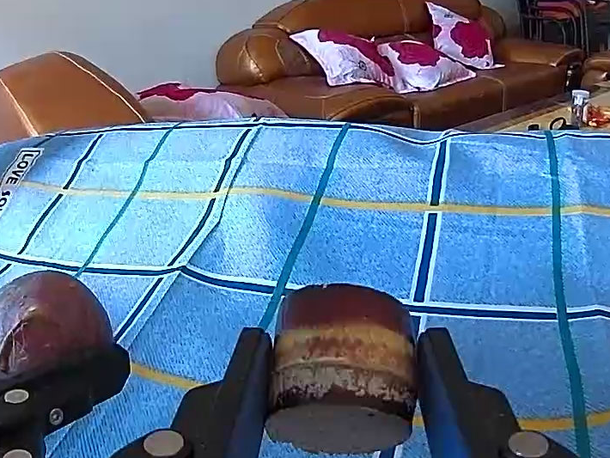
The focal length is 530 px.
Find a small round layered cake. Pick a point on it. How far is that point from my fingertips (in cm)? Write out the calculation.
Where the fingertips would meet: pixel (343, 351), depth ≈ 12.9 cm
Small round layered cake: pixel (344, 345), depth ≈ 10.3 cm
Ahead = object depth − fingertip depth = 10.3 − 12.9 = -2.6 cm
Right of the fingertips ≈ 0.0 cm
Down from the fingertips ≈ -0.9 cm
Total distance = √(ahead² + right² + down²) = √((-2.6)² + 0.0² + (-0.9)²) = 2.8 cm
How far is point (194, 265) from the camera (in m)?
0.315
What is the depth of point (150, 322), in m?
0.274
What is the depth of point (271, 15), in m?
2.639
